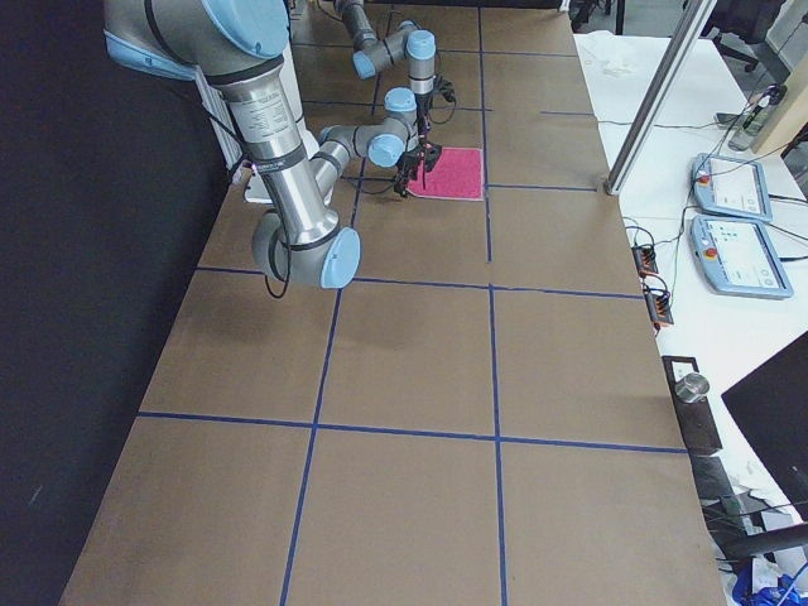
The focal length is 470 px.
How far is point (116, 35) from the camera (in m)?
0.64
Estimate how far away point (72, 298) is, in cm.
91.9
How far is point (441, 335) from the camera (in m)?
1.16
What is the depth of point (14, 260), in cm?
76.1
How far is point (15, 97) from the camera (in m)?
0.73
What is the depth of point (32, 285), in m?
0.81
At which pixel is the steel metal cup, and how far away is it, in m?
(693, 388), 1.093 m
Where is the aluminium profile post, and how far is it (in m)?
(683, 47), 1.054 m
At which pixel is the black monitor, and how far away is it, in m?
(769, 404), 0.885 m
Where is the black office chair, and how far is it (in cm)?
(748, 22), 297.8 cm
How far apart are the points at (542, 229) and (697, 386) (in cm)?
56.5
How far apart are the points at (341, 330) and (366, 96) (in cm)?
101.3
